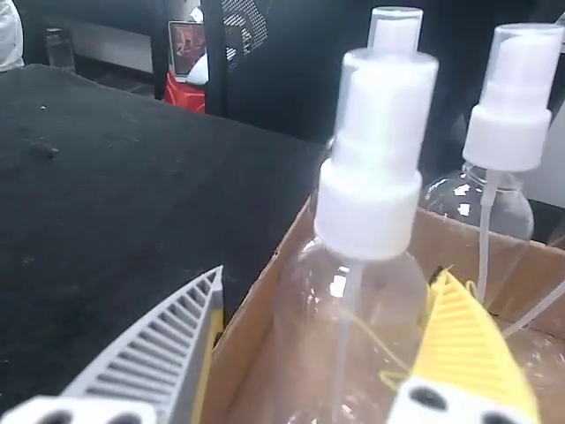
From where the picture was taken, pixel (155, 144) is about 0.440 meters away.
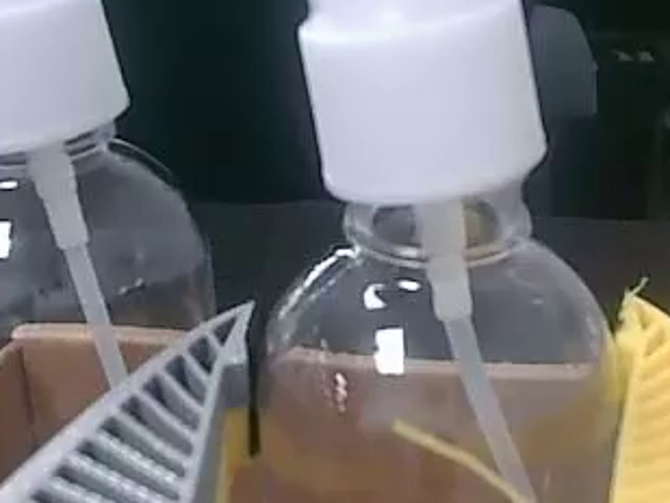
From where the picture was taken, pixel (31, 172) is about 0.140 meters away.
